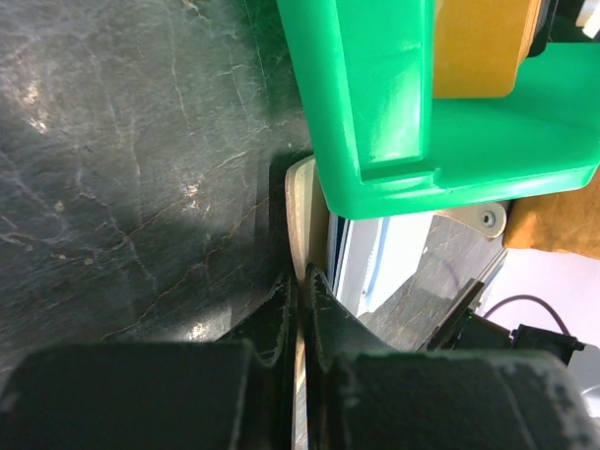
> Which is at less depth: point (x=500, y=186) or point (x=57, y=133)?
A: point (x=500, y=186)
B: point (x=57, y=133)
B
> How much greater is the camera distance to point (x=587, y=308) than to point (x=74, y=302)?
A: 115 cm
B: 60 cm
B
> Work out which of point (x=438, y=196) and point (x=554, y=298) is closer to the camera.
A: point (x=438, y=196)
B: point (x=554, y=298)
A
